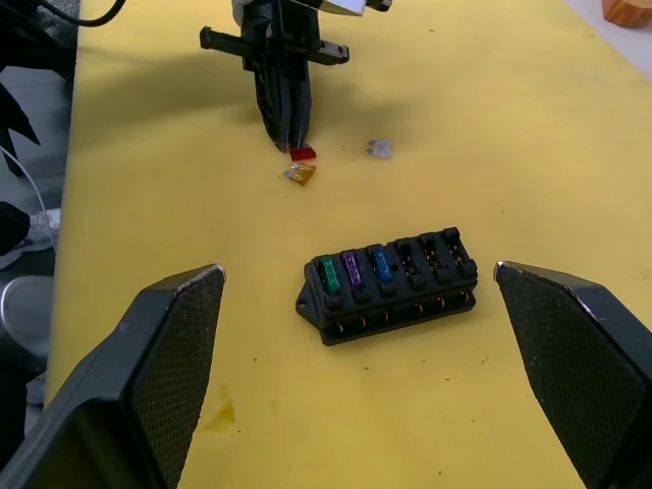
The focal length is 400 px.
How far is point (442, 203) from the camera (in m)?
0.283
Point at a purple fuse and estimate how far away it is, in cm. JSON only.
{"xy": [349, 259], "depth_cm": 21.8}
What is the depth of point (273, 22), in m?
0.269
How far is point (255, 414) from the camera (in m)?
0.205
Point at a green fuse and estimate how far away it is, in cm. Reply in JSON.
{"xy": [331, 284], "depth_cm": 20.8}
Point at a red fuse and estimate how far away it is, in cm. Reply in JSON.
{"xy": [300, 153], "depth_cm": 29.5}
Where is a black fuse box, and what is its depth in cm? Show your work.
Pixel: (374, 289)
Endpoints: (297, 308), (474, 263)
Span in the image = √((474 − 297)² + (308 − 263)²) = 183 px
Actual span ≈ 10.4 cm
Depth = focal length × actual span / span in the image = 400 × 10.4 / 183 = 22.7 cm
